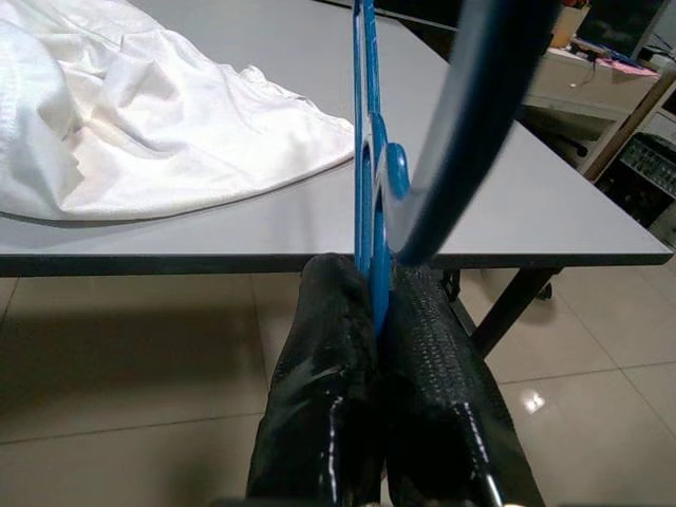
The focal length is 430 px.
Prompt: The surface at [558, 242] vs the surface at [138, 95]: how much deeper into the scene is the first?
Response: 8 cm

